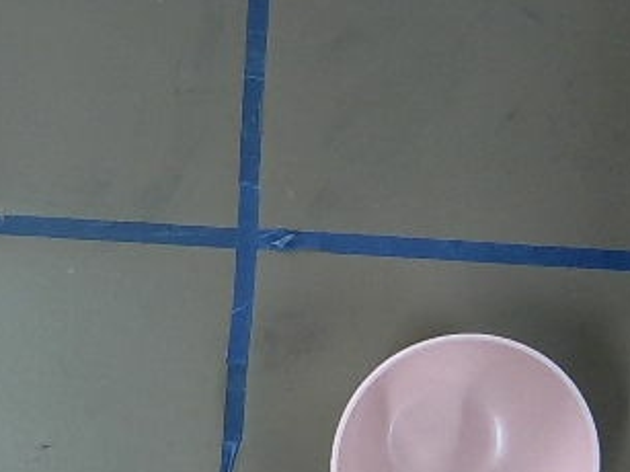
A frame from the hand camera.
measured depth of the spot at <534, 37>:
18 in
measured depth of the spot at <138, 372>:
18 in
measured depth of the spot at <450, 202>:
18 in
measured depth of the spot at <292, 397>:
18 in
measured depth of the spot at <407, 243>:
18 in
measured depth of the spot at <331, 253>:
18 in
